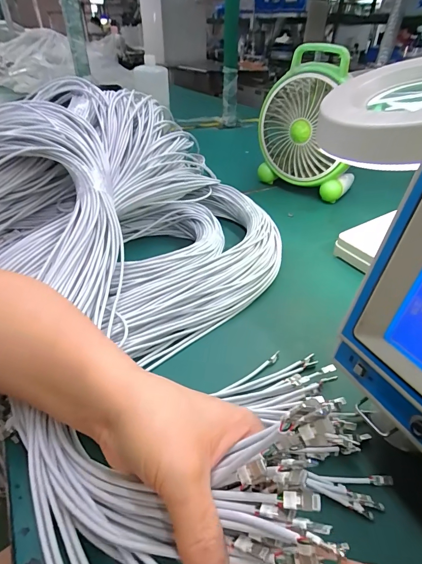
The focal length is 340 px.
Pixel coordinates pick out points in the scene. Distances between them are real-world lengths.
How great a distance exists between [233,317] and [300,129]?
419mm

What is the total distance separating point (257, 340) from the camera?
424mm

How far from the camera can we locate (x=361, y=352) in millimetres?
241

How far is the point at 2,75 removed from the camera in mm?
1922

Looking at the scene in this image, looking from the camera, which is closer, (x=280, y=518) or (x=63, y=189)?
(x=280, y=518)

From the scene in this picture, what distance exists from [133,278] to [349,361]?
27.3 centimetres

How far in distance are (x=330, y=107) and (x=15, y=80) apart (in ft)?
6.450

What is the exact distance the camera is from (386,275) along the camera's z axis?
0.219 meters

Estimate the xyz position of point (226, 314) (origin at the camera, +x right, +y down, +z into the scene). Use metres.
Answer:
(0.020, 0.039, 0.416)

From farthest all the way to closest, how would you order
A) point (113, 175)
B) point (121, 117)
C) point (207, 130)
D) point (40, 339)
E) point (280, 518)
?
1. point (207, 130)
2. point (121, 117)
3. point (113, 175)
4. point (40, 339)
5. point (280, 518)

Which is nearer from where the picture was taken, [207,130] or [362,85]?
[362,85]

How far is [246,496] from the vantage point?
0.160 metres

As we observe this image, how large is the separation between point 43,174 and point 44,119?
0.227 feet

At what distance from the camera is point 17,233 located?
0.493 metres

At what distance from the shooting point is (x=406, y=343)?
0.712 feet

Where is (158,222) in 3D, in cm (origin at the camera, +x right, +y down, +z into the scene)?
(-8.5, -9.8, 56.6)

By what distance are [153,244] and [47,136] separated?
21.7 cm

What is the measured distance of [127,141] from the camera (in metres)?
0.535

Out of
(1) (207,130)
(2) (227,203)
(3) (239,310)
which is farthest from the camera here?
(1) (207,130)

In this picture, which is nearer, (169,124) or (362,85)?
(362,85)

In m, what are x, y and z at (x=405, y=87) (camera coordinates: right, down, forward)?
(0.248, -0.248, 0.433)

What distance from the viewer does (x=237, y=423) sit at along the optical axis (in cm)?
18.5

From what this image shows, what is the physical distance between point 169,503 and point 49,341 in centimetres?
12.8
